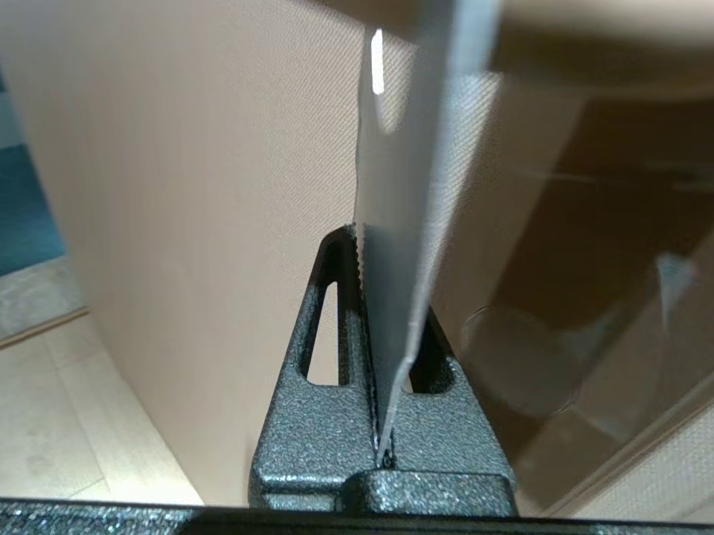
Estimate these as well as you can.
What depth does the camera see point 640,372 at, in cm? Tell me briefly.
Maybe 12.4 cm.

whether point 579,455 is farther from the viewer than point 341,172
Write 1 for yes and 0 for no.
0

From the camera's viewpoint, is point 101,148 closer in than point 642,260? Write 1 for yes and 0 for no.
0

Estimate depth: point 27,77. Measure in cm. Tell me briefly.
Approximately 54.9 cm.

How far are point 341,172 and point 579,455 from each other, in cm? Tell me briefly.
13.1 cm

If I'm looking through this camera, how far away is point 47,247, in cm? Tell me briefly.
Roughly 131.6 cm from the viewpoint.

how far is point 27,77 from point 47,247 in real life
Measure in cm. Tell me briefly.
approx 93.1 cm

